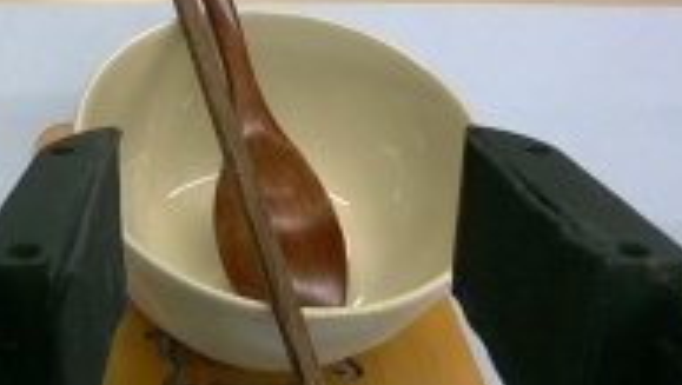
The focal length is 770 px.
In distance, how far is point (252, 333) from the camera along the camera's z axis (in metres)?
0.188

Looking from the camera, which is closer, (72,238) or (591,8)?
(72,238)

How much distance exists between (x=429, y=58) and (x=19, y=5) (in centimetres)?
19.9

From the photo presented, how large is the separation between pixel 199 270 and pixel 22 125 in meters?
0.104

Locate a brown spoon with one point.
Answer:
[270, 185]

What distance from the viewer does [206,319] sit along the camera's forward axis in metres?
0.189

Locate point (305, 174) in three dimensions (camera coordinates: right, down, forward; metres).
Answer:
(-0.012, -0.006, 0.248)

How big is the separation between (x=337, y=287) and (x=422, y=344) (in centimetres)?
4.7

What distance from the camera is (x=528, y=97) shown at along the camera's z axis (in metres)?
0.372

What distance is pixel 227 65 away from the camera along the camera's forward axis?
0.800ft

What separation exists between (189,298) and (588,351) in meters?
0.122

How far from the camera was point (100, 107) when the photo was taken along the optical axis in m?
0.220

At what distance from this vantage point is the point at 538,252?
0.085 m

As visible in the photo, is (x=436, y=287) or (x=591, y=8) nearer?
(x=436, y=287)

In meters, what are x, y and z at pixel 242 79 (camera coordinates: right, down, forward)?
(-0.032, -0.036, 0.244)

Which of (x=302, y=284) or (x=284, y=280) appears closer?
(x=284, y=280)

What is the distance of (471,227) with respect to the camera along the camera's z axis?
9.9cm

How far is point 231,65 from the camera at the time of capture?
24.4 centimetres
